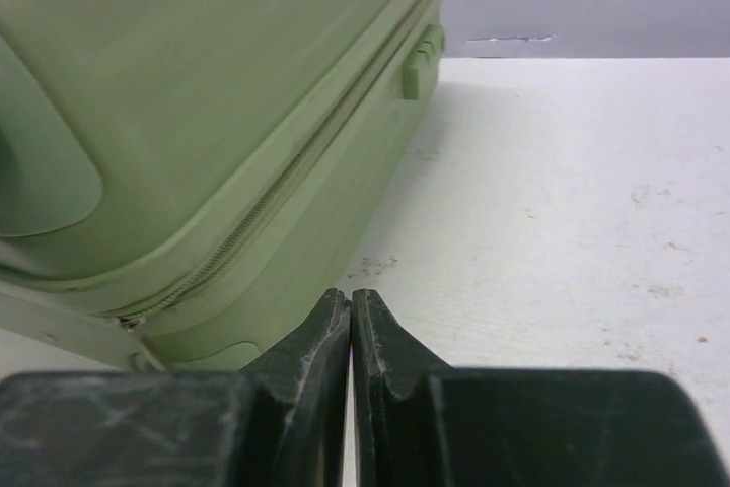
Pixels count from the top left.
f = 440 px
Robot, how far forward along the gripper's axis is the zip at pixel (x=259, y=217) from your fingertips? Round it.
2 in
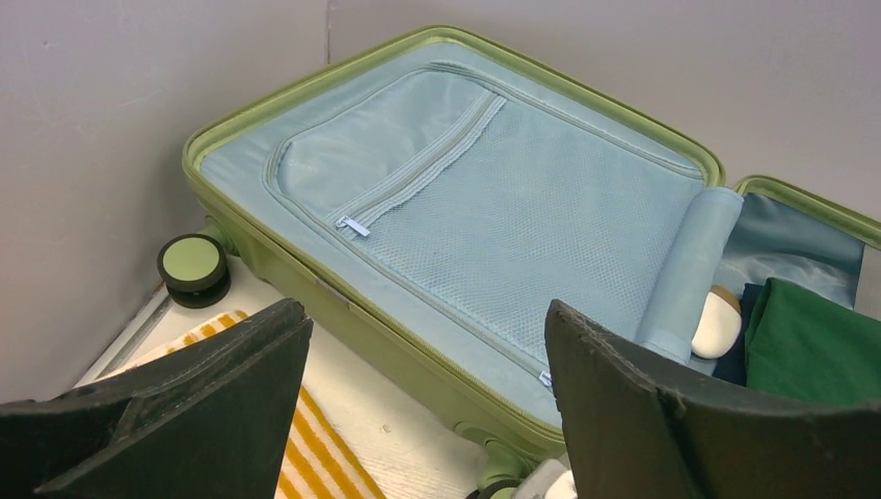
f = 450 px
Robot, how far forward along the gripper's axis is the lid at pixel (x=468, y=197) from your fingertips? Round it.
10 in
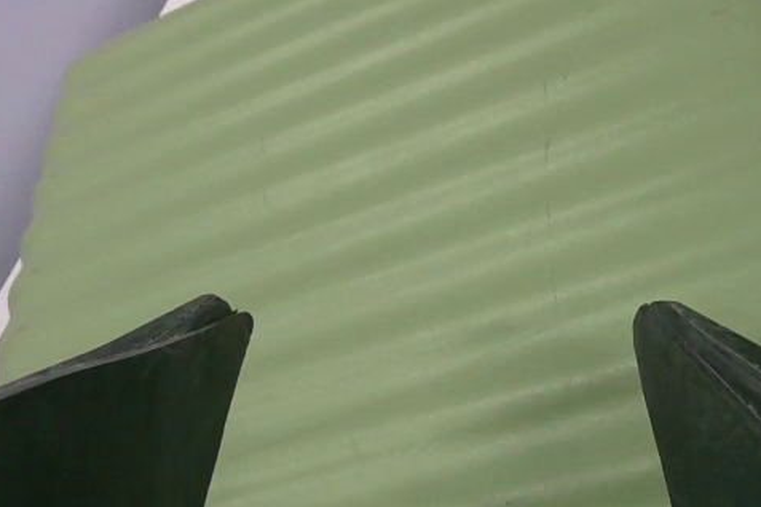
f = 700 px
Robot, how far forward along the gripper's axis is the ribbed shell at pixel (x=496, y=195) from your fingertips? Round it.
4 in
